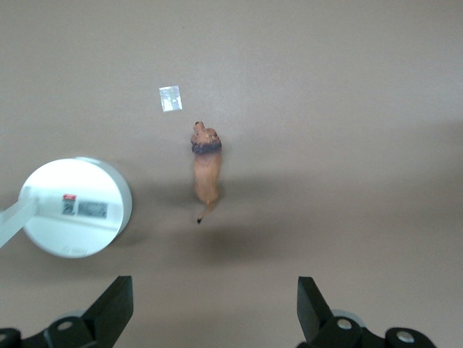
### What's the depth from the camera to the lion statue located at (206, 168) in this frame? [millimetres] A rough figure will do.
Looks like 311 mm.

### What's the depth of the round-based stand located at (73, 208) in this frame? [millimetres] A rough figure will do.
Looks like 332 mm.

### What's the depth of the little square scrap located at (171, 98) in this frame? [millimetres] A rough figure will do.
Looks like 349 mm.

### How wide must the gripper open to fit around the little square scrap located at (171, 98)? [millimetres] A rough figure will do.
Looks like 25 mm.

